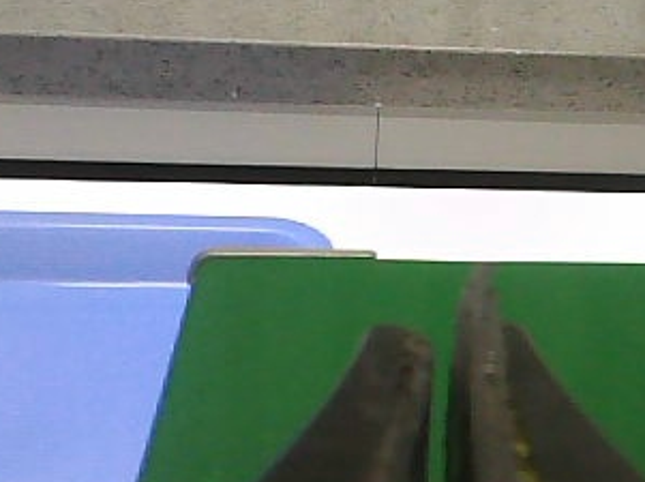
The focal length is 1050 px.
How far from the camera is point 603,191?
647 mm

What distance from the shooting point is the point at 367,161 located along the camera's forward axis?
0.65 meters

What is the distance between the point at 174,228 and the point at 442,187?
0.600 ft

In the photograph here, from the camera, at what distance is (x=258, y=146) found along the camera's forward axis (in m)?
0.64

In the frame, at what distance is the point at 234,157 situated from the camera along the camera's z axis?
648 millimetres

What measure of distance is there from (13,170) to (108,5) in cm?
11.4

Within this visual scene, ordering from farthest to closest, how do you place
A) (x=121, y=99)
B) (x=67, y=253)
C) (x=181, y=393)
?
1. (x=121, y=99)
2. (x=67, y=253)
3. (x=181, y=393)

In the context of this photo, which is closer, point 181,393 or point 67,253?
point 181,393

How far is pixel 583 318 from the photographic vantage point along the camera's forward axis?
426 millimetres

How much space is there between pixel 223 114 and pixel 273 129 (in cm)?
3.0

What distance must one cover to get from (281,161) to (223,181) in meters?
0.04

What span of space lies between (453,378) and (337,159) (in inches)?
20.97

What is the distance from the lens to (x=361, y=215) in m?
0.63

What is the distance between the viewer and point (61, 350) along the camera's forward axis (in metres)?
0.52

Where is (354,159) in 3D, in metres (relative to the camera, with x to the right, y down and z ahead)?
(0.019, -0.050, 0.645)

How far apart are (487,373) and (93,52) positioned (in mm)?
544

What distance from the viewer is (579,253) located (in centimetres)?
58.7

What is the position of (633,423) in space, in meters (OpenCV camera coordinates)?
(0.111, 0.065, 0.374)

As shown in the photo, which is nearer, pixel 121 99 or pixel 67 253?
pixel 67 253

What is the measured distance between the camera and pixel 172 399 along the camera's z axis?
39.4cm

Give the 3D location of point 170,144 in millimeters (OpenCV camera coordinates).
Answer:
(-91, -58, 645)

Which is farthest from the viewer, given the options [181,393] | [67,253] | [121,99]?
[121,99]
